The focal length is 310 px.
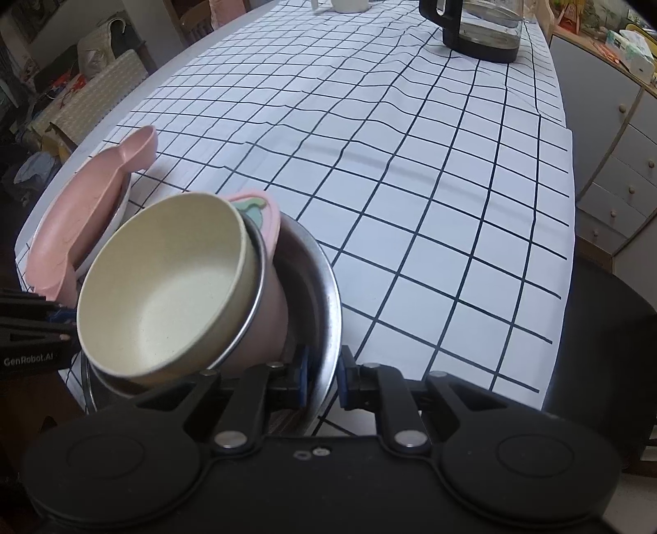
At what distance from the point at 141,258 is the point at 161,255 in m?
0.01

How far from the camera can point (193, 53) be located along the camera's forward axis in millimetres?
505

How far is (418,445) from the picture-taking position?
5.3 cm

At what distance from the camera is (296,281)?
6.11 inches

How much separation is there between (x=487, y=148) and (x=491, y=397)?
27.8 centimetres

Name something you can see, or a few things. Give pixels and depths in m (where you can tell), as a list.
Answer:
- pink animal-shaped plate (82,205): 0.293 m
- cream bowl (164,296): 0.165 m
- pink bowl (270,304)
- wide steel bowl (328,287): 0.147 m
- dark seat (607,328)

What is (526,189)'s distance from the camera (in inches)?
9.08

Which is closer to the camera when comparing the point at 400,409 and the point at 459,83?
the point at 400,409

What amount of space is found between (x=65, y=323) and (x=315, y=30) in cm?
61.0

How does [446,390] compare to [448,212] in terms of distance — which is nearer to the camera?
[446,390]

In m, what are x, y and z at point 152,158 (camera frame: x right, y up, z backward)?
(-0.184, 0.131, -0.276)

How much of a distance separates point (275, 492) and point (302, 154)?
0.29m

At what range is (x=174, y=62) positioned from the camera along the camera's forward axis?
1.656ft

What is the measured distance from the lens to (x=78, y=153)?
41.6 centimetres

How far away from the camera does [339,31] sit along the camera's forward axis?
427 mm

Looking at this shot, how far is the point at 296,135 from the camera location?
30.0 centimetres

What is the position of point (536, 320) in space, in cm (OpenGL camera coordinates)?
(15.9, -3.1, -18.4)

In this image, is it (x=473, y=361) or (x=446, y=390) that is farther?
(x=473, y=361)
